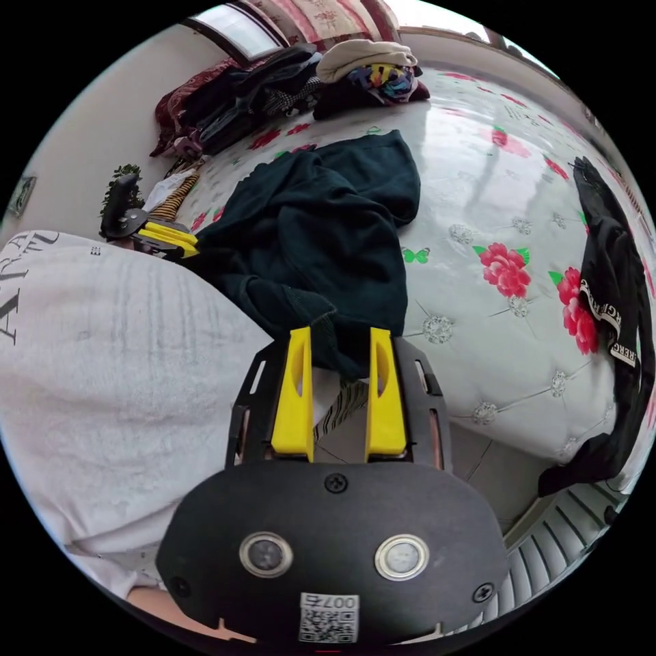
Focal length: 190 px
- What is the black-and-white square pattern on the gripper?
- A QR code
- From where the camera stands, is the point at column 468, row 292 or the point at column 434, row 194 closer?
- The point at column 468, row 292 is closest.
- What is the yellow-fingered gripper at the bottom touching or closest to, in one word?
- Clothing
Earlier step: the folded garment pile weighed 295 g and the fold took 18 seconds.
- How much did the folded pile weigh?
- 295 g
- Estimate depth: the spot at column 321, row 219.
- Close to 23.6cm.
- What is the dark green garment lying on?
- It is lying on a shiny, pale surface with a floral pattern.
